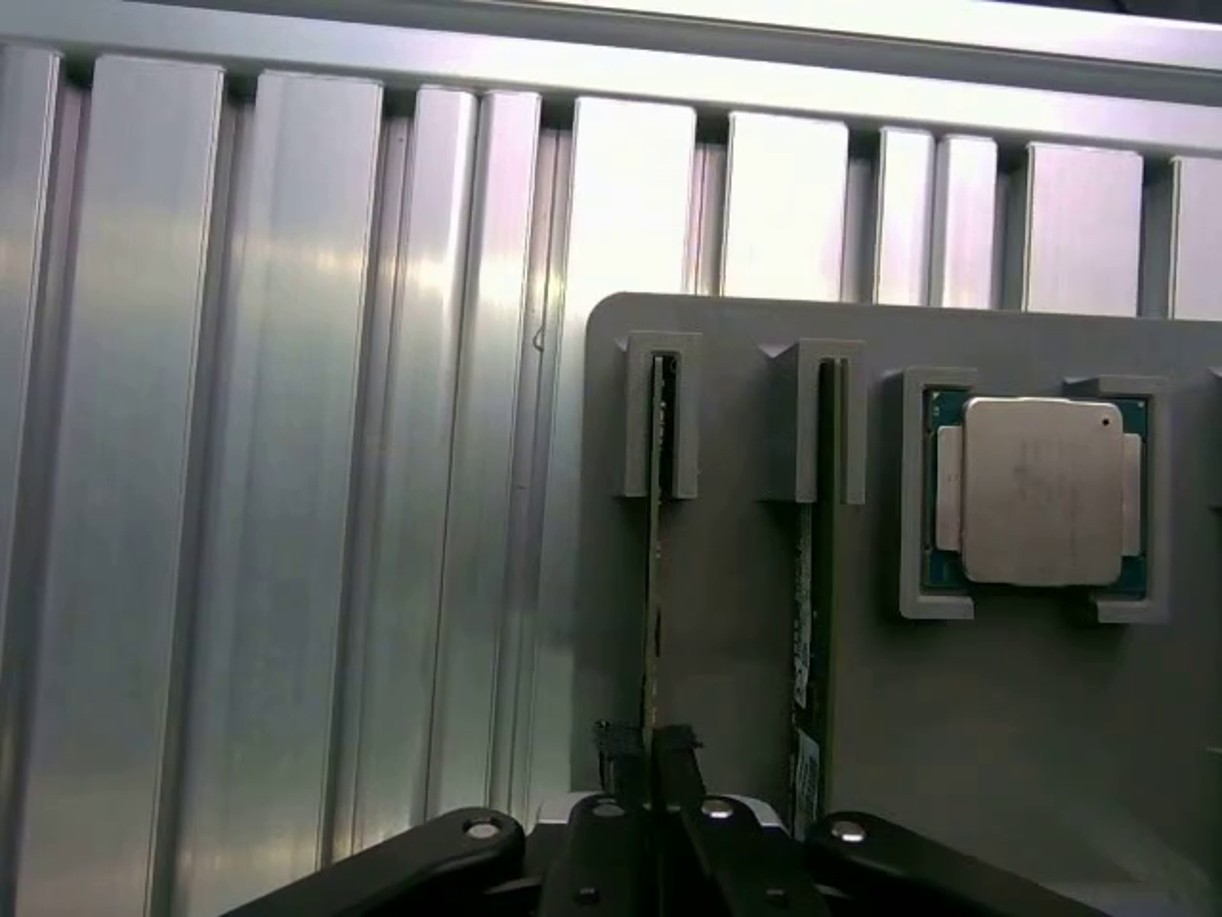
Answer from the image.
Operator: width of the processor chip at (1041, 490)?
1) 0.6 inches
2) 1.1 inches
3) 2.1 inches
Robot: 3)
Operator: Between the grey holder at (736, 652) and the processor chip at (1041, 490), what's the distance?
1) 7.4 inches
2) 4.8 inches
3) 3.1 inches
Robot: 3)
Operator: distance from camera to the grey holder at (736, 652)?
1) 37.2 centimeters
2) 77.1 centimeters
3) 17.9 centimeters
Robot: 3)
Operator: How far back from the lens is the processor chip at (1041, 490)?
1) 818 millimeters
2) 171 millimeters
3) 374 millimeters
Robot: 2)
